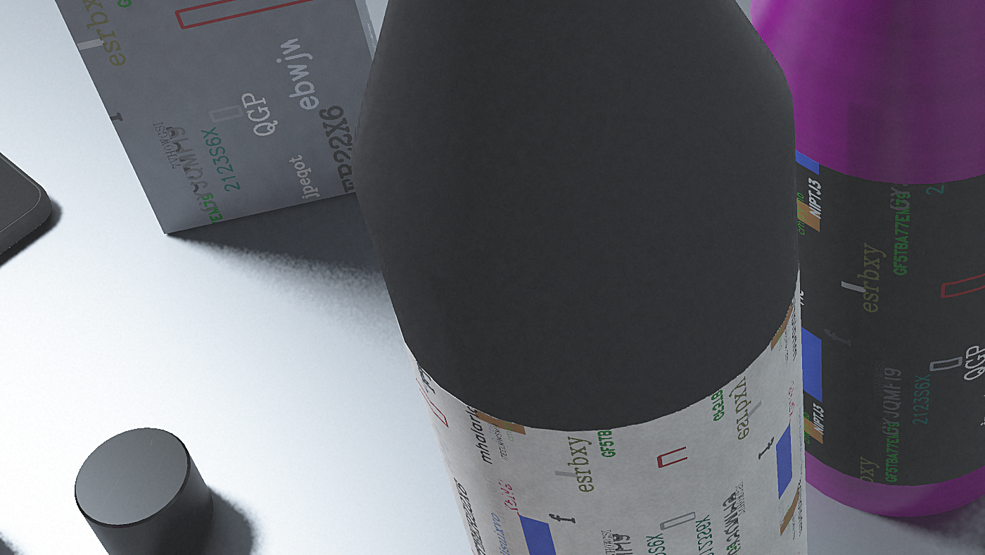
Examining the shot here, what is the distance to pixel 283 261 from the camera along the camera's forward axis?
522mm

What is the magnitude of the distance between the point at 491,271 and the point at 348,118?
0.273 meters

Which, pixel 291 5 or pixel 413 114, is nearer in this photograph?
pixel 413 114

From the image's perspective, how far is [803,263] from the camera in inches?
14.43

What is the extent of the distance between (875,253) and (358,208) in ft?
0.741

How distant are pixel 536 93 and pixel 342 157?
297mm

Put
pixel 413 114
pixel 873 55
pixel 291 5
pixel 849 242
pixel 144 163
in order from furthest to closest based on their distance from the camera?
pixel 144 163, pixel 291 5, pixel 849 242, pixel 873 55, pixel 413 114

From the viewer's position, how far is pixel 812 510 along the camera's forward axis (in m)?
0.429

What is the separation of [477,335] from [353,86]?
0.839 ft

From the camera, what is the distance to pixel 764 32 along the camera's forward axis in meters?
0.333

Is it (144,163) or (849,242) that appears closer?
(849,242)

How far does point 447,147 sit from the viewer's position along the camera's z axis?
243 mm

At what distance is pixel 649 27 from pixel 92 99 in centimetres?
40.0

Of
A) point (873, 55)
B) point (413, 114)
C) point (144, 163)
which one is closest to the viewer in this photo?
point (413, 114)

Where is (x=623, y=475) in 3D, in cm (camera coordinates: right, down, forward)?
(2.3, 3.5, 28.4)

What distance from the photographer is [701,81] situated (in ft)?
0.793

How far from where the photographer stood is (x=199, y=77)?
1.614 ft

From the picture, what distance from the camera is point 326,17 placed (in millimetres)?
482

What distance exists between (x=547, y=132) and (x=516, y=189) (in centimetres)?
1.1

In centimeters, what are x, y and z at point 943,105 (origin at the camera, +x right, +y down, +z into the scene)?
(8.9, -3.4, 31.3)

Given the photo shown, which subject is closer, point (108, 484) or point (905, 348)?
point (905, 348)

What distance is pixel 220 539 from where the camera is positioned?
0.454m

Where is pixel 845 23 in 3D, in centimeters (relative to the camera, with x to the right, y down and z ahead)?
(6.9, -5.0, 31.4)
